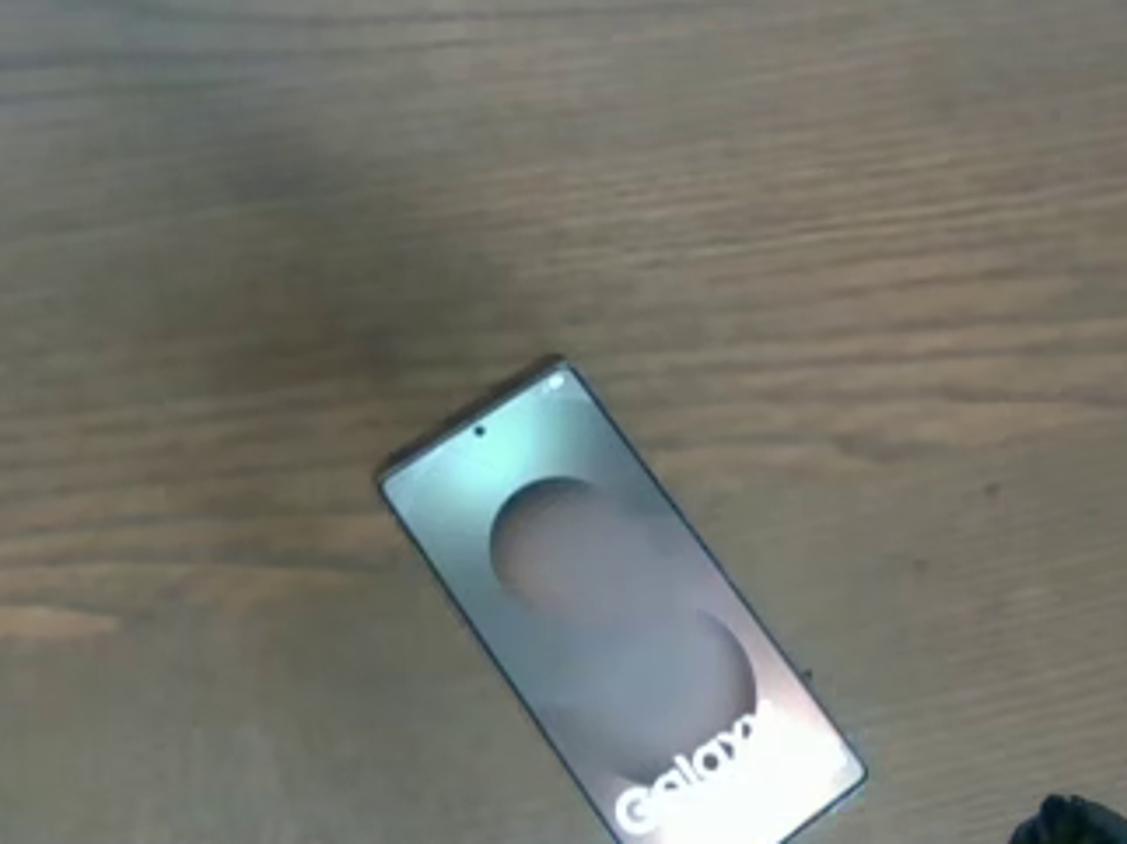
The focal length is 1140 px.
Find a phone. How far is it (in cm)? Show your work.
Location: (698, 744)
Edge pixels: (522, 702), (715, 563)
Size in the image = √((715 - 522)² + (702 - 563)²) = 238 px
Actual size ≈ 7.4 cm
Distance = focal length · actual size / size in the image = 1140 · 7.4 / 238 = 35.4 cm
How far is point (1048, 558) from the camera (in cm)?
37.7
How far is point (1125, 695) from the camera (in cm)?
36.4
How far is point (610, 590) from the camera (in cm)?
35.6
